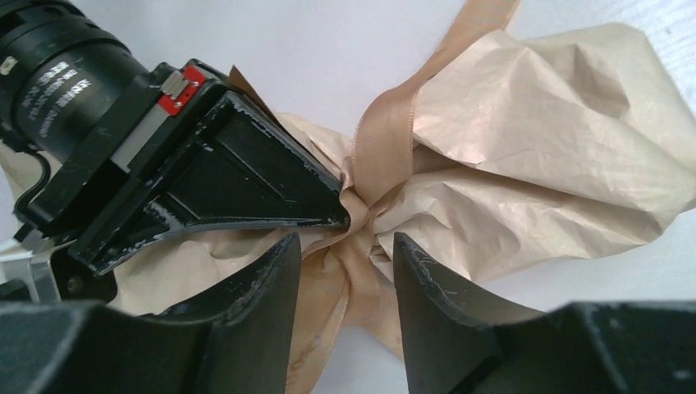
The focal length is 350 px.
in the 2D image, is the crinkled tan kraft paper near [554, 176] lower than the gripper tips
no
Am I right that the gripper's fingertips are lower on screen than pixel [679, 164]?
yes
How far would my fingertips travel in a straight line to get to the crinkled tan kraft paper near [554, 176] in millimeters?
84 mm
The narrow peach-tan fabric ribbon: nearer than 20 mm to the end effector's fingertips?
no
